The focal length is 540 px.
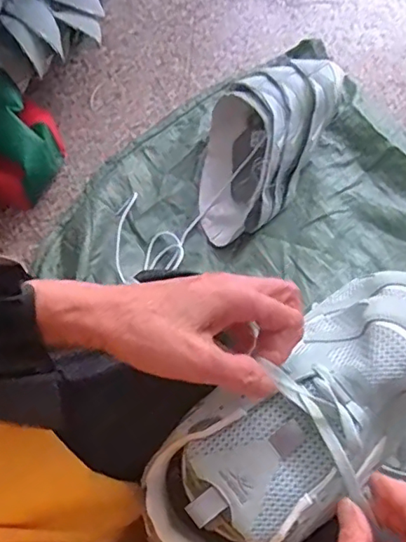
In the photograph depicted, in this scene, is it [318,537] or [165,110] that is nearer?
[318,537]

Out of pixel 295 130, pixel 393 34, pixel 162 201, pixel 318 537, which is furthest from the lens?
pixel 393 34

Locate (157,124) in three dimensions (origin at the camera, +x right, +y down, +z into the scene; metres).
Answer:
(-0.082, -0.262, 0.987)

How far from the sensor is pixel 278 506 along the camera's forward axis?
1.103 feet

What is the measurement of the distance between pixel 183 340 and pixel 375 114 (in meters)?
0.790

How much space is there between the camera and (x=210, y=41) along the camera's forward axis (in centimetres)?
104.7

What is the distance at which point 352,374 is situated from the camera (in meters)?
0.364

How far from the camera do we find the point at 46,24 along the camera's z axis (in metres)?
0.910

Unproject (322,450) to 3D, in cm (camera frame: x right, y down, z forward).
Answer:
(7.8, 11.7, 34.6)

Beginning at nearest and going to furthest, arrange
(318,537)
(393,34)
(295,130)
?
(318,537) → (295,130) → (393,34)

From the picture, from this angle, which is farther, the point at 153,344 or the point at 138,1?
the point at 138,1

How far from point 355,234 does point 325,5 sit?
1.512 ft

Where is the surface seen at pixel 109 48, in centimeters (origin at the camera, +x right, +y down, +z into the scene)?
(-18.0, -42.5, 105.9)

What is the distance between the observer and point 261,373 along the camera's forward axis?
0.318m

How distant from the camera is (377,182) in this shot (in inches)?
36.35

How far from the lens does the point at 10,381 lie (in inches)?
11.80

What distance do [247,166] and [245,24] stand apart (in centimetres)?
33.4

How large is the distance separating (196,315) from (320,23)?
0.905m

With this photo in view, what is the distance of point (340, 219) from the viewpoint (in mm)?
906

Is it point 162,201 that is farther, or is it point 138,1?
point 138,1

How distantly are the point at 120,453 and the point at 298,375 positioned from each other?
0.135 meters

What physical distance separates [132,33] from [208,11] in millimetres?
153

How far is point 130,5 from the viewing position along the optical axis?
1.084 meters
